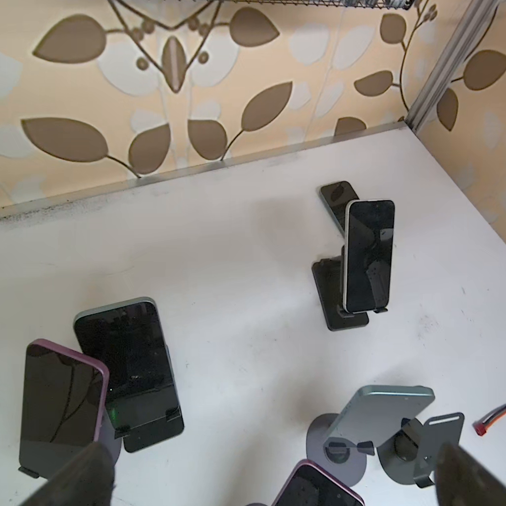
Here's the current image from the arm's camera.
Report fingertip-to-silver-edged dark-screen phone near (366, 254) range.
(A) 82 cm (B) 26 cm (C) 56 cm (D) 38 cm
Answer: (D) 38 cm
How far from the tips of my gripper is the pink-edged phone near (61, 403)?
(A) 13 cm (B) 28 cm (C) 3 cm (D) 6 cm
Answer: (B) 28 cm
What's the along-axis gap between the gripper tips and the green-edged phone near (130, 366)?
(A) 8 cm (B) 30 cm (C) 12 cm (D) 19 cm
Answer: (D) 19 cm
